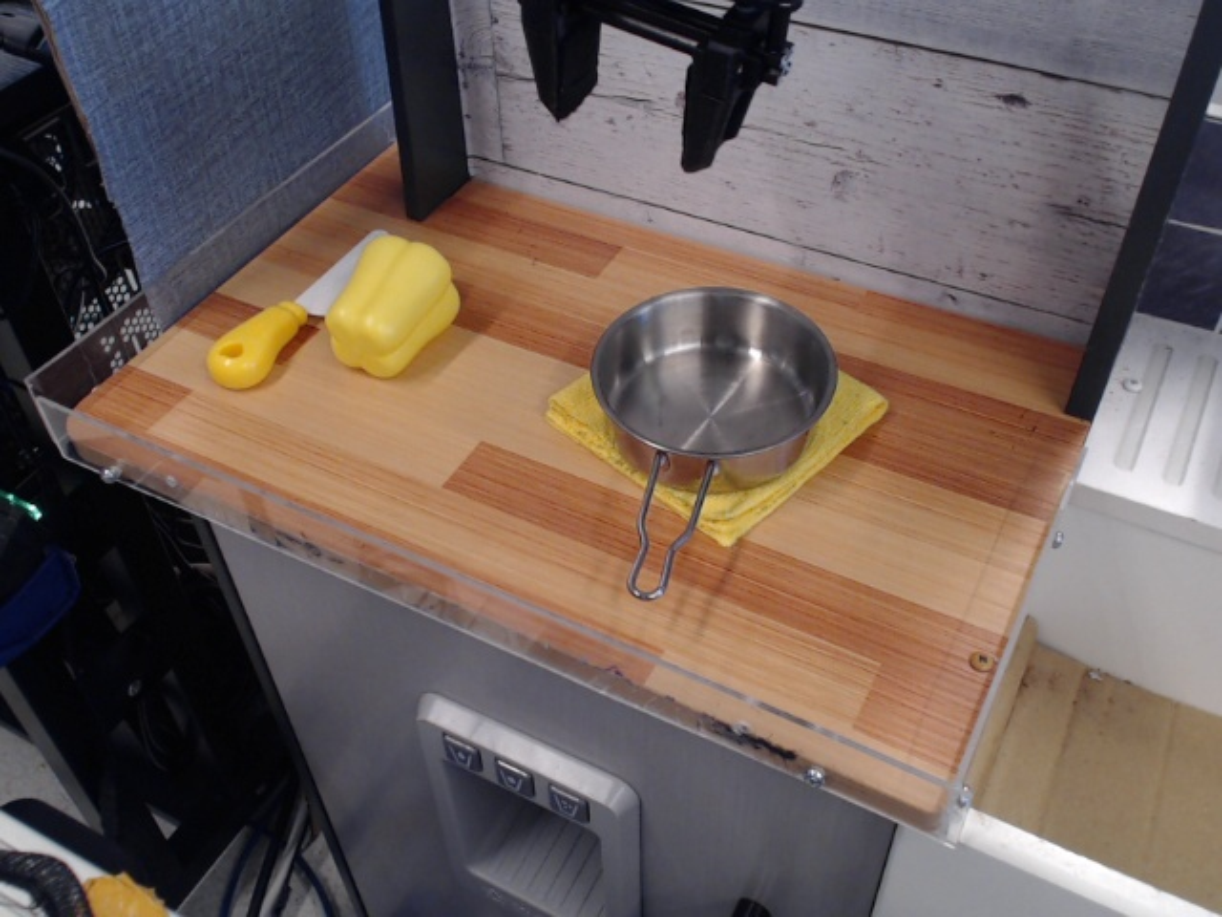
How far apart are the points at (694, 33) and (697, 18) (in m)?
0.007
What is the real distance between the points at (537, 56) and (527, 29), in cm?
1.0
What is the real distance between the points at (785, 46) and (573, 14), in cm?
7.4
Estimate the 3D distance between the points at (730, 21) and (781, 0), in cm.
1.8
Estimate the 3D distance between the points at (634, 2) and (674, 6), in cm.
1.3
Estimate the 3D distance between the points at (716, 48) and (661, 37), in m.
0.03
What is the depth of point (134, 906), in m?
0.25
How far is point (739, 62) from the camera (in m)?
0.36
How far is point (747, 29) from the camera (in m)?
0.36
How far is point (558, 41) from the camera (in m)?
0.39
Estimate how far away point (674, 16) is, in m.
0.37
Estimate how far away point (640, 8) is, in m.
0.37
